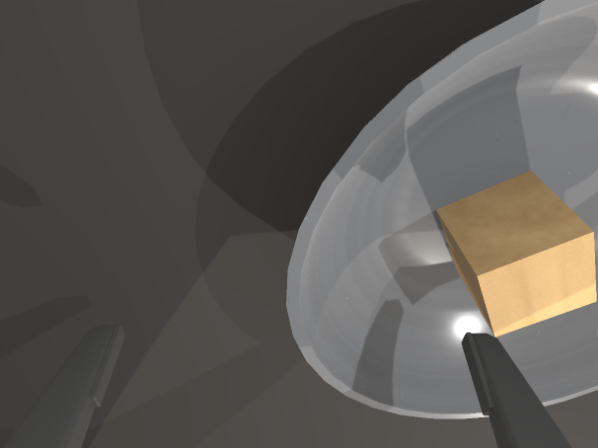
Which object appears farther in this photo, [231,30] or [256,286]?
[256,286]

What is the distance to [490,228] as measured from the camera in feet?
0.374

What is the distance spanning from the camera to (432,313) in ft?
0.487

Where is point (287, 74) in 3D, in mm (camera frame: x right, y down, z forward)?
(-3, -35, 102)

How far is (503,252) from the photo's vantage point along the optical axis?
0.352 feet

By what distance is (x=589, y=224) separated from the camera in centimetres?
13.8

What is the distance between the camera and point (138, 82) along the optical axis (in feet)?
0.327

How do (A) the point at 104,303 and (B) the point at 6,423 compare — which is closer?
(A) the point at 104,303

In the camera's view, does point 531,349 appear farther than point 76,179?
Yes

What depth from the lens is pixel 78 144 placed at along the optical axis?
10.7cm

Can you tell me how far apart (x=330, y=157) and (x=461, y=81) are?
3.7 centimetres

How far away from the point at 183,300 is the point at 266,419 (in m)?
0.084

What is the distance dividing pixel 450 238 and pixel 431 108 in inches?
1.59

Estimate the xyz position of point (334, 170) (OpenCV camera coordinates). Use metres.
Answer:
(0.006, -0.010, 0.081)

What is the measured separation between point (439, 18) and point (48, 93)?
0.295 feet

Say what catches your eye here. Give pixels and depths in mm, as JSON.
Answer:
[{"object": "cube", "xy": [520, 253], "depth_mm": 105}, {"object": "bowl", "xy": [443, 151], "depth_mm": 115}]

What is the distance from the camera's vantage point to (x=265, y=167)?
0.383 ft

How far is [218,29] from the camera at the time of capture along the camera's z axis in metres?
0.095
